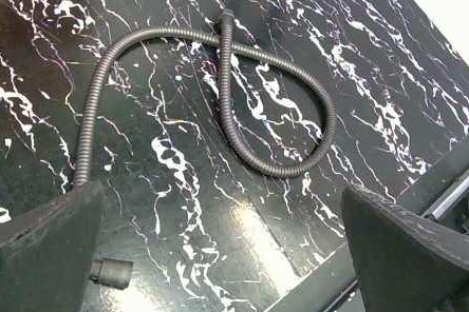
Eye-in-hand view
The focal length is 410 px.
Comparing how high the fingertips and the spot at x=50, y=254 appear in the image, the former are higher.
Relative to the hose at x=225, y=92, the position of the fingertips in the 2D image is lower.
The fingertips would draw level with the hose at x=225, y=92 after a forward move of 10.5 in.
